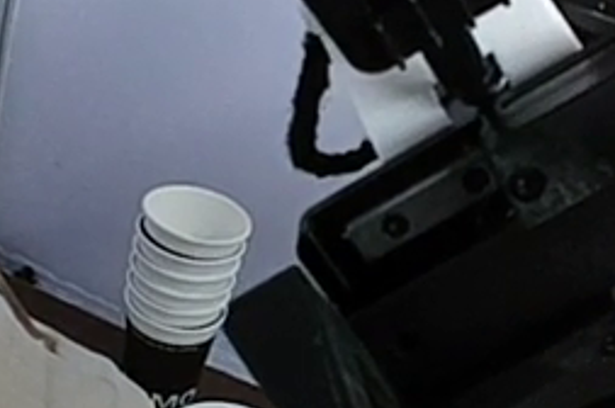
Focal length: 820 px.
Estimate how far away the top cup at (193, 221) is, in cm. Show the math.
True span ≈ 8.4 cm
Edge pixels: (143, 209), (246, 235)
Span in the image = √((246 - 143)² + (235 - 209)²) = 106 px
Distance from the camera = focal length · true span / span in the image = 820 · 8.4 / 106 = 65.0 cm
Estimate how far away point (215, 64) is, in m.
0.754
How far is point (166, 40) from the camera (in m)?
0.757
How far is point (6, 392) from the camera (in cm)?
35.7
